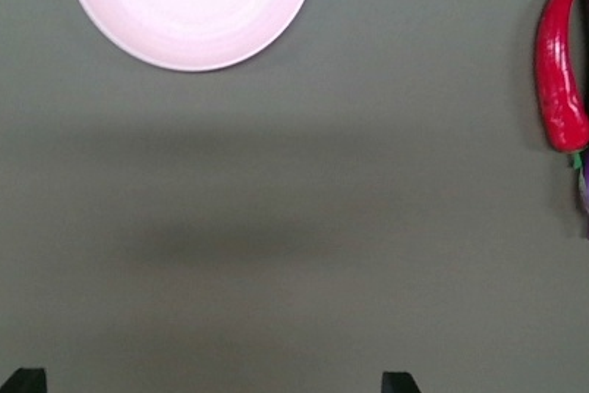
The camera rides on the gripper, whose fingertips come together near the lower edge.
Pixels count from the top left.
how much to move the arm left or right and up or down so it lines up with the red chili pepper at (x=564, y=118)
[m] 0.28 m right / 0.08 m up
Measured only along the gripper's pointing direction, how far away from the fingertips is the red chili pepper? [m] 0.33 m
